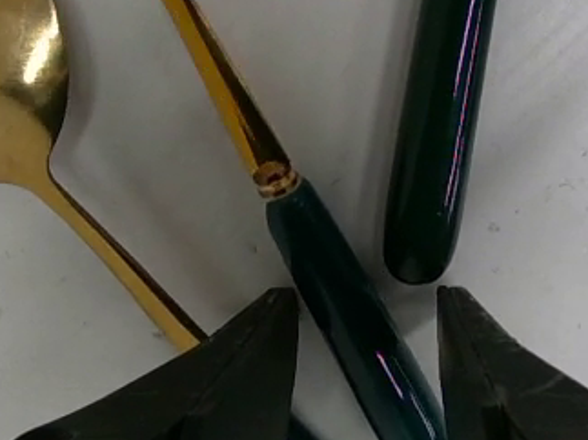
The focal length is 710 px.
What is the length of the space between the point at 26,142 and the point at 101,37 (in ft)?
0.07

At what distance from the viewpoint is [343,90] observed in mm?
128

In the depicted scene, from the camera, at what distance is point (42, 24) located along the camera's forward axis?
0.12 metres

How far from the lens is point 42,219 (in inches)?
5.66

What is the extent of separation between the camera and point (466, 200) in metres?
0.14

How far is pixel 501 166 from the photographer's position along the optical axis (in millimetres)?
133

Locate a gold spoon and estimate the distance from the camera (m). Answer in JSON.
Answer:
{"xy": [359, 340], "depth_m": 0.141}

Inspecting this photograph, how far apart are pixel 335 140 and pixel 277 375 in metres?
0.04

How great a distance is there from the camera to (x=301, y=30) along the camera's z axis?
0.12m

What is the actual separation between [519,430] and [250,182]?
0.258ft

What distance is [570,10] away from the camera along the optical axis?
0.12m

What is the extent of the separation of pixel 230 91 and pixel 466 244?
5.6 centimetres

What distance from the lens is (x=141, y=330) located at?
156 mm

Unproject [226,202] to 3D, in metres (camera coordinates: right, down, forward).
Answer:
(-0.013, -0.003, 0.140)

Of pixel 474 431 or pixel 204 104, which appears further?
pixel 204 104

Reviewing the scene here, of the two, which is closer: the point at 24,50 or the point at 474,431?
the point at 474,431

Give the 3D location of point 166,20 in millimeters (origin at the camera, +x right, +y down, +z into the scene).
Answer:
(-21, -33, 123)

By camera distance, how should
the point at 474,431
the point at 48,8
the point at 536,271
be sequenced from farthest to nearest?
1. the point at 536,271
2. the point at 48,8
3. the point at 474,431
